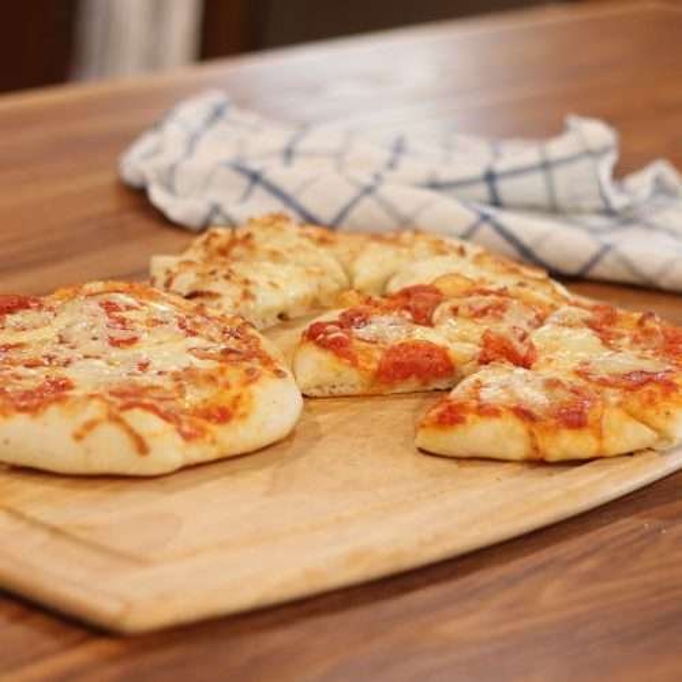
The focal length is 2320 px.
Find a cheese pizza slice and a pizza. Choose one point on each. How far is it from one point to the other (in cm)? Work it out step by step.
Cheese pizza slice: at (413, 340), depth ≈ 107.5 cm
Pizza: at (292, 266), depth ≈ 117.0 cm
Gap in the image plane ≈ 6.9 cm
Depth gap = 117.0 - 107.5 = 9.5 cm
Total distance = sqrt(gap in the image plane^2 + depth gap^2) = sqrt(6.9^2 + 9.5^2) = 11.7 cm
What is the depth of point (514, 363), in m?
1.07
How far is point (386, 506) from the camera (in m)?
0.96
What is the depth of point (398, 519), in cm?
95.3
